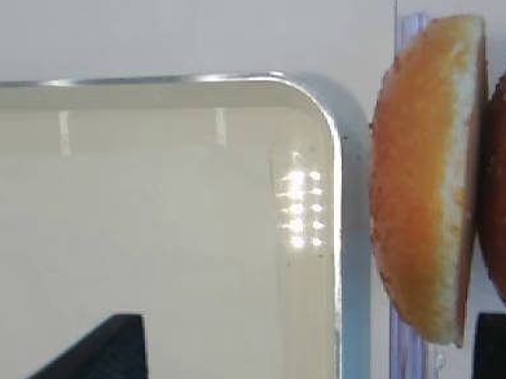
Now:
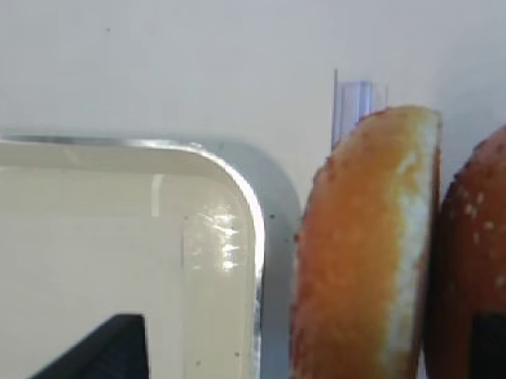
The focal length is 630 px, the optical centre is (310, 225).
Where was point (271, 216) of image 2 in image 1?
[344, 137]
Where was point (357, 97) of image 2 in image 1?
[414, 28]
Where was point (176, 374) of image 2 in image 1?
[272, 273]
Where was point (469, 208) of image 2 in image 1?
out of view
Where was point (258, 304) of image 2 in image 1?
[337, 209]
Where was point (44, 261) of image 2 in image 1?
[161, 186]
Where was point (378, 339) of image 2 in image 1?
[434, 180]
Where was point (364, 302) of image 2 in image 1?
[423, 155]
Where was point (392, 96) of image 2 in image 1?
hidden
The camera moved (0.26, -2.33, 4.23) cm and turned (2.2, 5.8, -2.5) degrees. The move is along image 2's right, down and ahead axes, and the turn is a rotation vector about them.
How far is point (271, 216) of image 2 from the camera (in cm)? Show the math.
In image 1: (344, 137)
Lens distortion: small
With the camera's turn undone = (344, 137) rotated by (-2.2, -5.8, 2.5) degrees = (283, 162)
Parallax in y = 162 - 216 = -54 px
Pixels from centre = 162 - 225 = -63 px
Depth = (focal length * move down - pixels from centre * move ahead) / parallax = (630 * (-2.33) - (-63) * 4.23) / (-54) = (-1467.9 - (-266.49)) / (-54) = -1201.41 / (-54) = 22.2 cm
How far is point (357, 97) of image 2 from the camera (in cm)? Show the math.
In image 1: (414, 28)
Lens distortion: small
With the camera's turn undone = (414, 28) rotated by (-2.2, -5.8, 2.5) degrees = (356, 60)
Parallax in y = 60 - 97 = -37 px
Pixels from centre = 60 - 225 = -165 px
Depth = (focal length * move down - pixels from centre * move ahead) / parallax = (630 * (-2.33) - (-165) * 4.23) / (-37) = (-1467.9 - (-697.95)) / (-37) = -769.95 / (-37) = 20.8 cm
